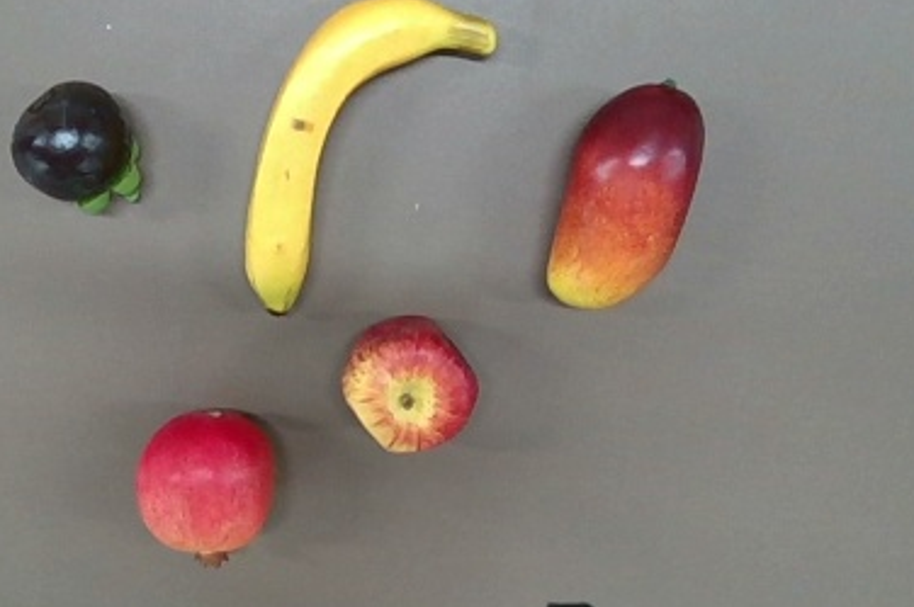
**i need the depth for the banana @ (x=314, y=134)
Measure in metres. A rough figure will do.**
The z-distance from the camera to the banana @ (x=314, y=134) is 0.48 m.

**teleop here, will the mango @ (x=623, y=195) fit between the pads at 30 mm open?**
no

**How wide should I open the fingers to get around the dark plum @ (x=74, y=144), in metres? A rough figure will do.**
The span of the dark plum @ (x=74, y=144) from edge to edge is 0.06 m.

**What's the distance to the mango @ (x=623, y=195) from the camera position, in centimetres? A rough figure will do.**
The mango @ (x=623, y=195) sits 46 cm from the camera.

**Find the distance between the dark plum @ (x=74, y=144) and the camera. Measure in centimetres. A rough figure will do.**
The dark plum @ (x=74, y=144) sits 47 cm from the camera.

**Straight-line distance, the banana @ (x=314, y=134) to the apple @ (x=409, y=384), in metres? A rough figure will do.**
Measured point to point, the banana @ (x=314, y=134) and the apple @ (x=409, y=384) are 0.14 m apart.

